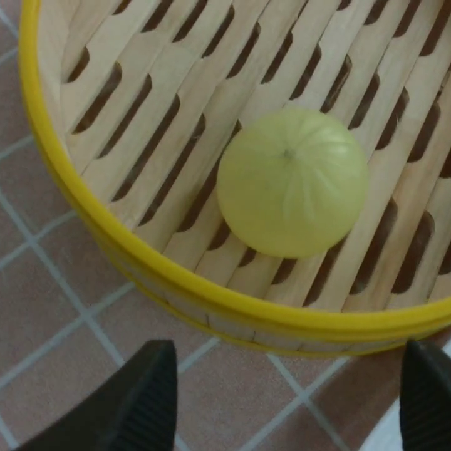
The real-world width of the yellow bun is close to 58 mm.
The yellow bun lies at roughly 189 mm from the camera.
